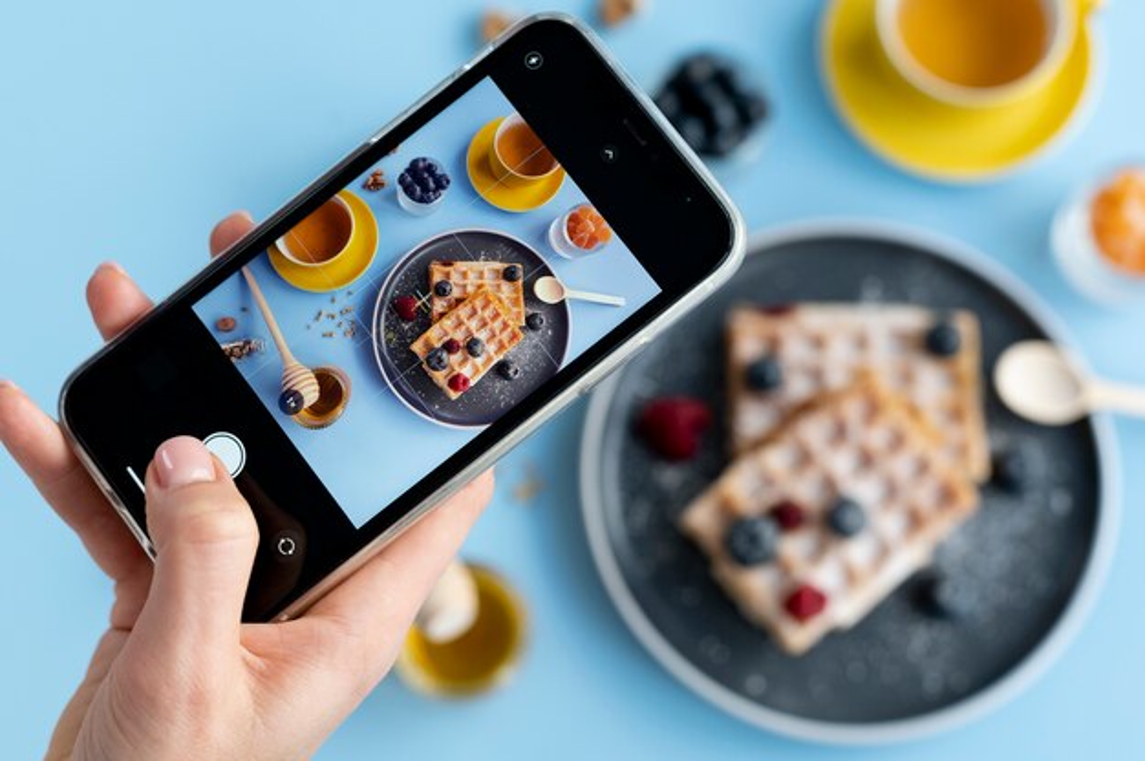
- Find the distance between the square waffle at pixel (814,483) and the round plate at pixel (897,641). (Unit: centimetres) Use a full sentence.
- Measured point to point, the square waffle at pixel (814,483) and the round plate at pixel (897,641) are 8.6 cm apart.
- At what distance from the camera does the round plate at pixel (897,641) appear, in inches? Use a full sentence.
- In this image, the depth of the round plate at pixel (897,641) is roughly 33.9 in.
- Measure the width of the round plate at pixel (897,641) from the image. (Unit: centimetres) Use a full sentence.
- Width-wise, the round plate at pixel (897,641) comes in at 25.6 cm.
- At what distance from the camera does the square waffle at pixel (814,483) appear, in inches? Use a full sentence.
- The square waffle at pixel (814,483) has a depth from the camera of 33.9 in.
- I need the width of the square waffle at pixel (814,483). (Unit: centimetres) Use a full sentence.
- The square waffle at pixel (814,483) is approximately 9.3 cm in width.
